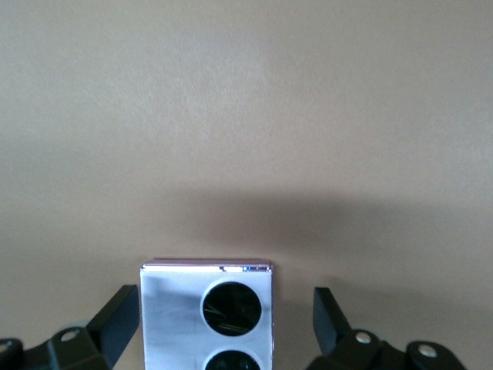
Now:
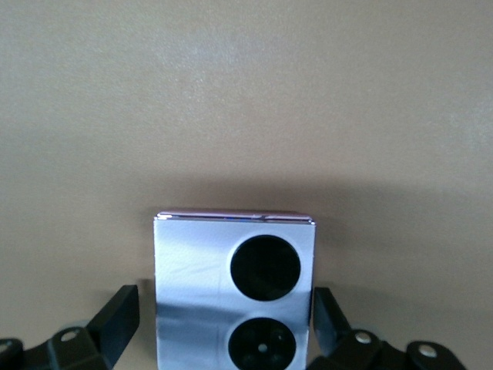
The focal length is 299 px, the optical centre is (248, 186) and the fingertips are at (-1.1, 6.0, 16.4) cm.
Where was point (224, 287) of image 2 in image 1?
[199, 325]
